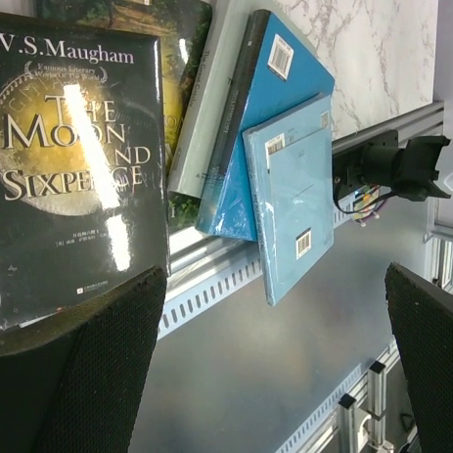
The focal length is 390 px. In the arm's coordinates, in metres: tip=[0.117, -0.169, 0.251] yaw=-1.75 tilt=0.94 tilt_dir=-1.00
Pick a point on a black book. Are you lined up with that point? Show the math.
Black book: pixel (63, 203)
Where the gripper would land if it went straight down: (77, 188)
Error right in the image ≈ -0.011 m
Error up in the image ≈ -0.010 m
Image right, in the arm's axes = (cos(yaw), sin(yaw)) = (cos(-1.75), sin(-1.75)) = (-0.178, -0.984)
Image up, in the arm's axes = (-sin(yaw), cos(yaw)) = (0.984, -0.178)
Move = error right × image right + error up × image up = -0.011 × (-0.178, -0.984) + (-0.010) × (0.984, -0.178) = (-0.008, 0.013) m
New position = tip + move = (0.117, -0.169) + (-0.008, 0.013) = (0.109, -0.156) m
Distance to move = √((-0.008)² + 0.013²) = 0.015 m
Lined up (within 0.02 m)? 0.015 < 0.02, so yes
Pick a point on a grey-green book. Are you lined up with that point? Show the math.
Grey-green book: pixel (239, 0)
Where the gripper would land if it went straight down: (77, 188)
Error right in the image ≈ 0.163 m
Error up in the image ≈ 0.155 m
Image right, in the arm's axes = (cos(yaw), sin(yaw)) = (cos(-1.75), sin(-1.75)) = (-0.178, -0.984)
Image up, in the arm's axes = (-sin(yaw), cos(yaw)) = (0.984, -0.178)
Move = error right × image right + error up × image up = 0.163 × (-0.178, -0.984) + 0.155 × (0.984, -0.178) = (0.124, -0.188) m
New position = tip + move = (0.117, -0.169) + (0.124, -0.188) = (0.241, -0.357) m
Distance to move = √(0.124² + (-0.188)²) = 0.225 m
Lined up (within 0.02 m)? 0.225 ≥ 0.02, so no
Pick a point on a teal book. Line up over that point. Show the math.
Teal book: pixel (289, 161)
Where the gripper would land if it went straight down: (77, 188)
Error right in the image ≈ 0.203 m
Error up in the image ≈ 0.002 m
Image right, in the arm's axes = (cos(yaw), sin(yaw)) = (cos(-1.75), sin(-1.75)) = (-0.178, -0.984)
Image up, in the arm's axes = (-sin(yaw), cos(yaw)) = (0.984, -0.178)
Move = error right × image right + error up × image up = 0.203 × (-0.178, -0.984) + 0.002 × (0.984, -0.178) = (-0.034, -0.200) m
New position = tip + move = (0.117, -0.169) + (-0.034, -0.200) = (0.083, -0.369) m
Distance to move = √((-0.034)² + (-0.200)²) = 0.203 m
Lined up before the move (within 0.02 m)? 0.203 ≥ 0.02, so no
